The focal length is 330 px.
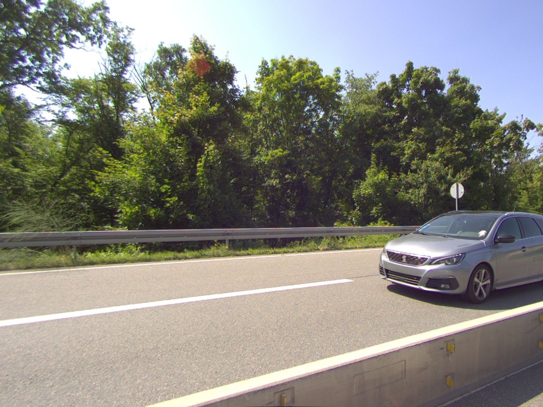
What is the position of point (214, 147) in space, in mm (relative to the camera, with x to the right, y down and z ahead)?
(-2453, -2326, 14535)

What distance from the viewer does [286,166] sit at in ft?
87.6

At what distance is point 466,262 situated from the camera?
18.8 ft

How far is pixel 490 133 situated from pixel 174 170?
19393 mm

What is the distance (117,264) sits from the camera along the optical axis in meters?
8.06

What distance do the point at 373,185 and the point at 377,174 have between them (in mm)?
1062

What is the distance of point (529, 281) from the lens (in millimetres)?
6617

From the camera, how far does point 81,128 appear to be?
24324 millimetres

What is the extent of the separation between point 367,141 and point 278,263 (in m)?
20.6

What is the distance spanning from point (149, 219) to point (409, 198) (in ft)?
48.2

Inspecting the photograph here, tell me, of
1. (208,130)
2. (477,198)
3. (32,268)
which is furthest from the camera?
(477,198)

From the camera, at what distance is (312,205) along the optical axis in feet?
83.9

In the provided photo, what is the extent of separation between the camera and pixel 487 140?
67.1 feet

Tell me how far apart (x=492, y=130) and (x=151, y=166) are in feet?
66.1

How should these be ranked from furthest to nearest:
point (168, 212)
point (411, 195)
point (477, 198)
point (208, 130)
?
1. point (477, 198)
2. point (411, 195)
3. point (208, 130)
4. point (168, 212)

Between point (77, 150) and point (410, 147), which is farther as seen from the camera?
point (77, 150)

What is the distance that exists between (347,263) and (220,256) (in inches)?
138

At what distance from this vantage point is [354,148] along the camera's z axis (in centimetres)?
2975

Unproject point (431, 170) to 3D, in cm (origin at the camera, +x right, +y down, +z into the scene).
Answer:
(953, -191, 1953)

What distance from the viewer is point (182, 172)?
1288 centimetres

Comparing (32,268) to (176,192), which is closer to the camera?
(32,268)

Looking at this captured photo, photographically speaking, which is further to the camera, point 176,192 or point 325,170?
point 325,170

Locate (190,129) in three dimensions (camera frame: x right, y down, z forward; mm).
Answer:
(-3580, -3164, 14998)
